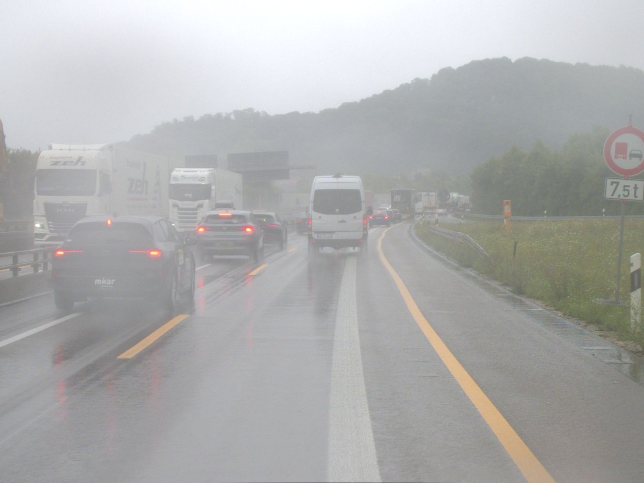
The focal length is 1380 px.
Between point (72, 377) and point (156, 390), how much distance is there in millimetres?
1175

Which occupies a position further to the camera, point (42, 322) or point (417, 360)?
point (417, 360)

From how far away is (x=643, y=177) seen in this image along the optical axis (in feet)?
66.6

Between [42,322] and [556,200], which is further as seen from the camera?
[556,200]

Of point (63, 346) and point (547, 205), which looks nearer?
point (63, 346)

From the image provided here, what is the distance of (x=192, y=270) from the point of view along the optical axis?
19.4 metres

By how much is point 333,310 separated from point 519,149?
23.9 metres

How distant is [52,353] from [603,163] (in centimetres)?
844

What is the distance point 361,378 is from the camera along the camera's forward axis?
12.7 m

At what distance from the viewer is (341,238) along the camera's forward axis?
44.1 m

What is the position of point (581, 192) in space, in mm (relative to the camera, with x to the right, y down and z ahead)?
(3852, -725, 20480)

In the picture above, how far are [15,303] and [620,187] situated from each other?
889cm

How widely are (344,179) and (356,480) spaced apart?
1435 inches

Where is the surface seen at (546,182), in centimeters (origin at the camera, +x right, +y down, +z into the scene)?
(336, -88, 2058)

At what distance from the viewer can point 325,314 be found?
44.2 m

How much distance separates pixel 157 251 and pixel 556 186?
19.7ft

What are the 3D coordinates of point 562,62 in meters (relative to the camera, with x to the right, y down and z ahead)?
(3.56, -2.63, 20.37)

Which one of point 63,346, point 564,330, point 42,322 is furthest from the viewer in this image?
point 564,330

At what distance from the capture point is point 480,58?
20.5 metres

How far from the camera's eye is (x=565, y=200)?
67.4 feet

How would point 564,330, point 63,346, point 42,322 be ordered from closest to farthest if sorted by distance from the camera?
point 42,322
point 63,346
point 564,330

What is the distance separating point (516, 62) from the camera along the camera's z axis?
67.0 feet

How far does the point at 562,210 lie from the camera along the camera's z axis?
2053 cm
